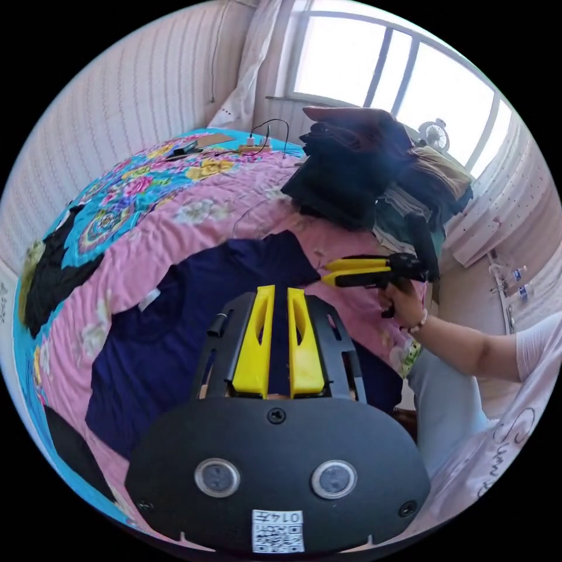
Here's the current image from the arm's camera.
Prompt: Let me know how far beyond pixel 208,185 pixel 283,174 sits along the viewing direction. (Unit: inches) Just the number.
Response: 3.1

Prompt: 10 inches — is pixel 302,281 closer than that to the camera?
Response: no

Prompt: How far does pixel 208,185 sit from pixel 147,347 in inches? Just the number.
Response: 21.0

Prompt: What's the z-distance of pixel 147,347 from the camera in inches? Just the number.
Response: 9.2

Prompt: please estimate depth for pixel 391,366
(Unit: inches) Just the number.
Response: 10.9

